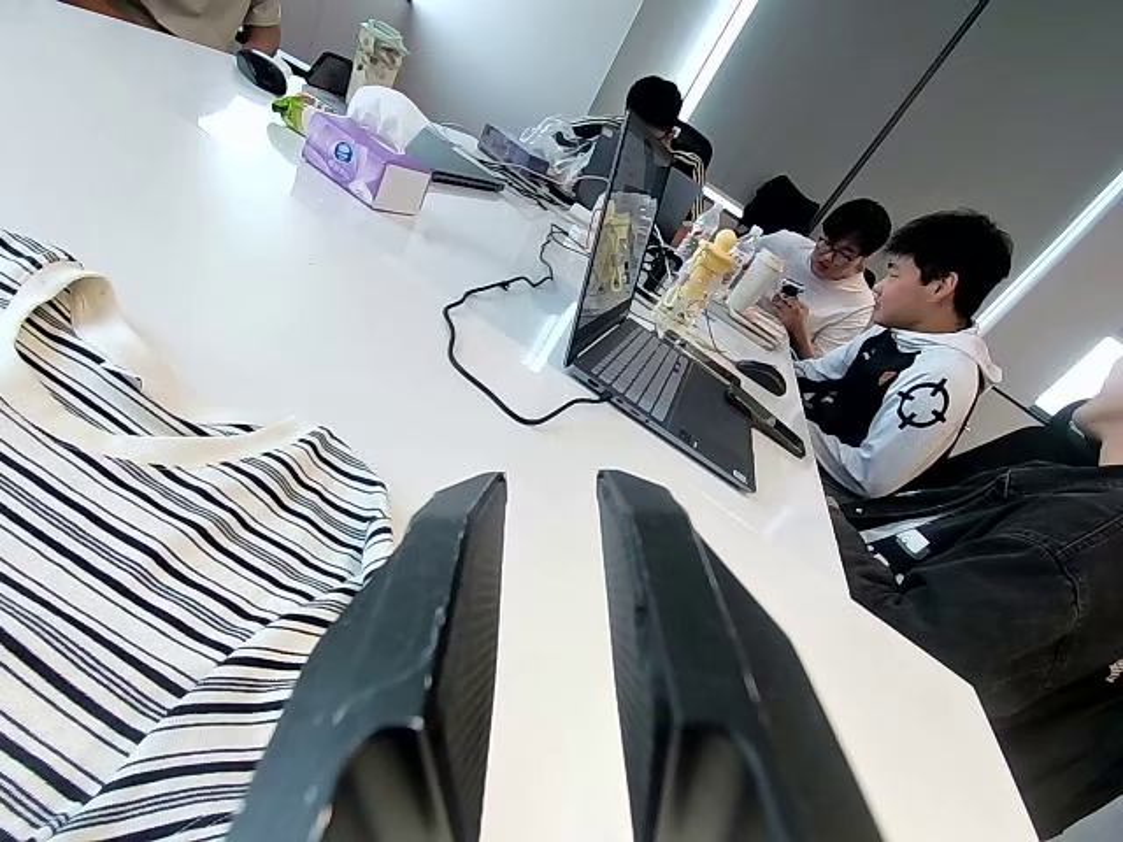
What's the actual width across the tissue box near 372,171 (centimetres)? 6.8cm
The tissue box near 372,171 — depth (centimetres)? 63.4cm
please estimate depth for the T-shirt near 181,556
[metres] 0.216m
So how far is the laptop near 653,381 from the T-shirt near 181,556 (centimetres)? 54.6cm
